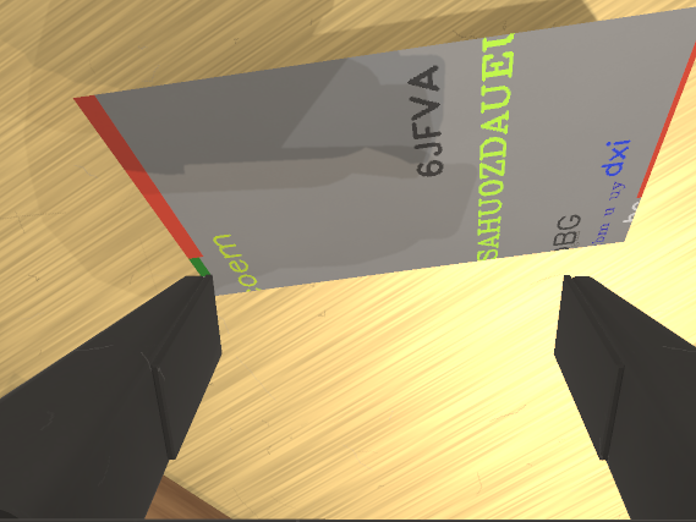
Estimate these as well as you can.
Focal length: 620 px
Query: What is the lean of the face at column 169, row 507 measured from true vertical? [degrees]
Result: 0
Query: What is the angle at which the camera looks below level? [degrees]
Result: 76
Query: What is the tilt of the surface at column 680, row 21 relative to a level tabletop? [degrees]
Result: 45
